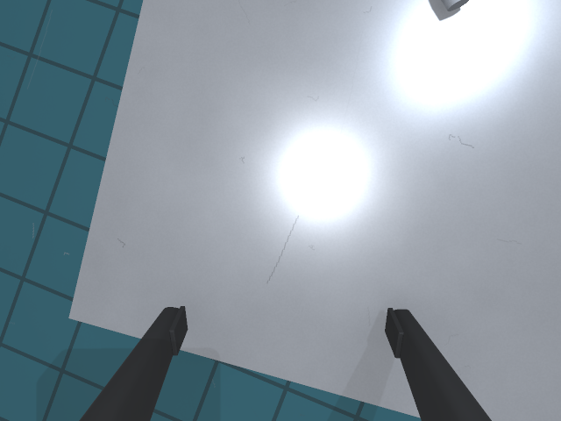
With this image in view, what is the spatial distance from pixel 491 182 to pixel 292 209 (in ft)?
0.266

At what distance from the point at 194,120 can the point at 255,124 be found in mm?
27

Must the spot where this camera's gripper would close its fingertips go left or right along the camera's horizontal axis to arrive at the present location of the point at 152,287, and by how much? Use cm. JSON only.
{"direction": "left", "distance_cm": 5.8}

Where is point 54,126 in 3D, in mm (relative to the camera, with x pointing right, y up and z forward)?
(-100, 37, 150)

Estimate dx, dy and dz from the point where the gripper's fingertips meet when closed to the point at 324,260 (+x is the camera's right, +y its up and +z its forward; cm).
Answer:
(1.6, 2.3, 0.3)

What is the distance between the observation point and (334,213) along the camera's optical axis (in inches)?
5.56

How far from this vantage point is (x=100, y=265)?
0.488ft

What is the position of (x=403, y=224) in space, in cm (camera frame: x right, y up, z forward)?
(5.1, -0.6, 13.9)

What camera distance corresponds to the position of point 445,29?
138 millimetres

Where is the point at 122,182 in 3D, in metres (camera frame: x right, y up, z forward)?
(-0.069, 0.012, 0.148)

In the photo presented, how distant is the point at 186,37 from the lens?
0.145 meters

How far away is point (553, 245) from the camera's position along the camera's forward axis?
0.135 m

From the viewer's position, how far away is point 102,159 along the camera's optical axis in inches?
5.85

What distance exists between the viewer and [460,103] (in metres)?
0.137

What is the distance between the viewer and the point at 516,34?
0.136m

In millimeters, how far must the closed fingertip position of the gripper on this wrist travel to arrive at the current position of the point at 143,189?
82

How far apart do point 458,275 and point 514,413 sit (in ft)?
0.196

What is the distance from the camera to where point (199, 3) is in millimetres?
145

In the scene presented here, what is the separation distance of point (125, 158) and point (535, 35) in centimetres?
17.6

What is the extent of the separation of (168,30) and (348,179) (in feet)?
0.329

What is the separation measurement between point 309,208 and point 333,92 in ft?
0.161
